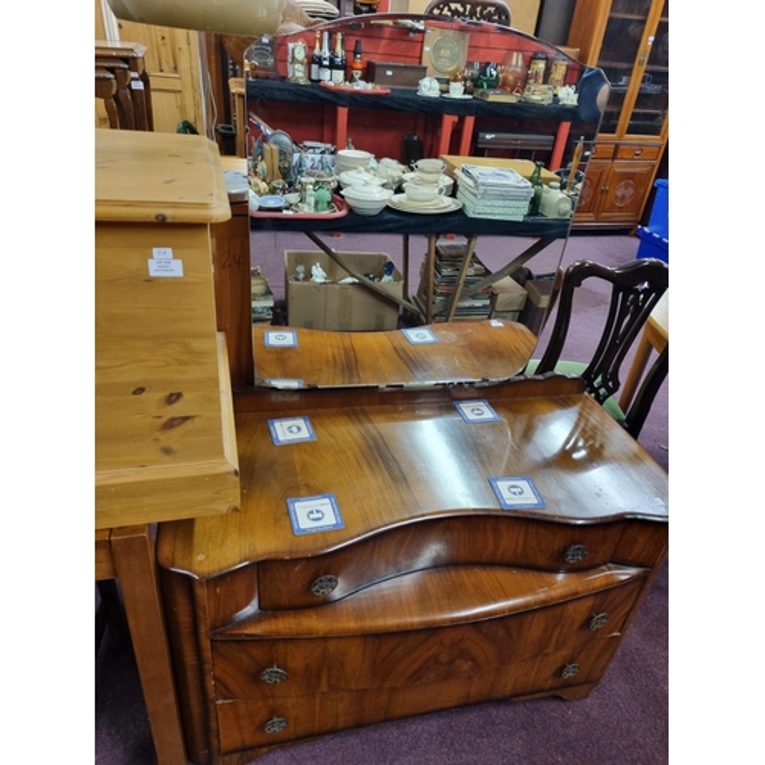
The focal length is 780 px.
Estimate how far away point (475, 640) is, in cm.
158.8
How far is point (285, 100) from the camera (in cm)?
152.1
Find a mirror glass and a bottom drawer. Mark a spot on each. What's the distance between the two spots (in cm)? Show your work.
Mirror glass: pixel (409, 198), depth ≈ 166.6 cm
Bottom drawer: pixel (415, 652), depth ≈ 156.3 cm
Gap across the image ≈ 93.4 cm
Depth gap = 166.6 − 156.3 = 10.3 cm
Straight-line distance = √(gap across the image² + depth gap²) = √(93.4² + 10.3²) = 94.0 cm
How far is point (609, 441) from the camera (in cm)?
175.2
